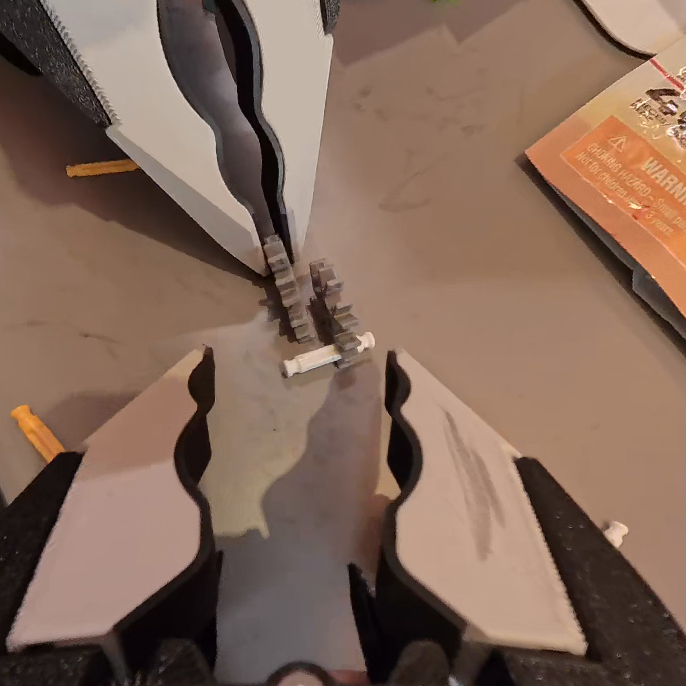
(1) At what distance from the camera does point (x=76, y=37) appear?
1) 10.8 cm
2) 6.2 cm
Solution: 1
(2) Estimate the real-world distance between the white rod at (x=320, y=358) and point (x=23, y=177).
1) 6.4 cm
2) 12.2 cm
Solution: 2
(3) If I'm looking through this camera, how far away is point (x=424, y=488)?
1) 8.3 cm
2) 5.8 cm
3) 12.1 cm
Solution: 1
